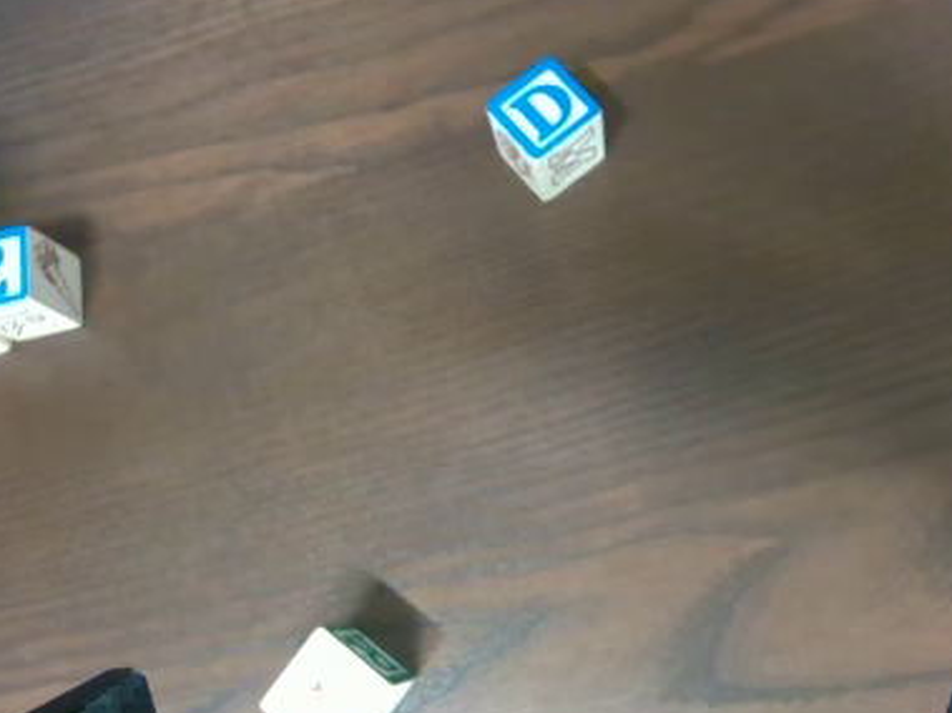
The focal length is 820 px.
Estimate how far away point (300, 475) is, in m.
0.291
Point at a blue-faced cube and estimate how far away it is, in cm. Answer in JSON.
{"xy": [21, 287], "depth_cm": 28.4}
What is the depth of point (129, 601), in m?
0.289
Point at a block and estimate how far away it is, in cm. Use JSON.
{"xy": [543, 114], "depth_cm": 27.6}
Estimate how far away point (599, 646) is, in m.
0.267
